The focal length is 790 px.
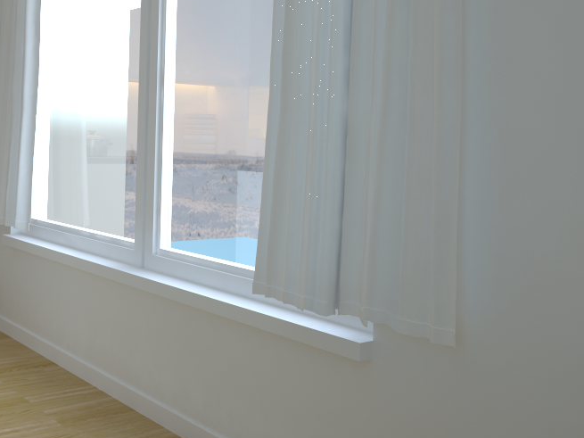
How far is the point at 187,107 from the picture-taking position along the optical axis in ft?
9.98

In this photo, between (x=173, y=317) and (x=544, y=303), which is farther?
(x=173, y=317)

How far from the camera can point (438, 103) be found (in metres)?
1.89

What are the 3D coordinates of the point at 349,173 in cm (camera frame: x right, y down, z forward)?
(15, -12, 212)

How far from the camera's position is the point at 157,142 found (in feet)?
10.4

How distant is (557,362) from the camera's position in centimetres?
179

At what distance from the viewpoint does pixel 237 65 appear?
110 inches

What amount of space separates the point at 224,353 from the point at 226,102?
883mm

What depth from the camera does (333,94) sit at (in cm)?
211

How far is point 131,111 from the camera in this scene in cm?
339

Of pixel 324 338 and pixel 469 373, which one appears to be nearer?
pixel 469 373

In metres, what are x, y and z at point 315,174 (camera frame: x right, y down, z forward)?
(0.06, -0.12, 2.15)

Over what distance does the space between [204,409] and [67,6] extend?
7.18 feet

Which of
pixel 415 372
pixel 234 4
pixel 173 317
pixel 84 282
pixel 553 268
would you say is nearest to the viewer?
pixel 553 268

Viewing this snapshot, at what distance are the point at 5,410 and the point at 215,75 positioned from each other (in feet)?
5.10

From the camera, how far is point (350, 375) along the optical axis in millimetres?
2279

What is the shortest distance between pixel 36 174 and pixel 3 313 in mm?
806

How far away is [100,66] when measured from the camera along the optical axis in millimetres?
3609

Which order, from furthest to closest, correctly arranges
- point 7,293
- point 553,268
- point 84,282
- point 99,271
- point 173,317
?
point 7,293
point 84,282
point 99,271
point 173,317
point 553,268

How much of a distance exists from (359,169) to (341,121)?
136 millimetres

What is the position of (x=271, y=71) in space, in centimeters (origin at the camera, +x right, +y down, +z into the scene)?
(-6, -44, 235)

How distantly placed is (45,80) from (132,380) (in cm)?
176

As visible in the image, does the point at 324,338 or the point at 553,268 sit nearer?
the point at 553,268
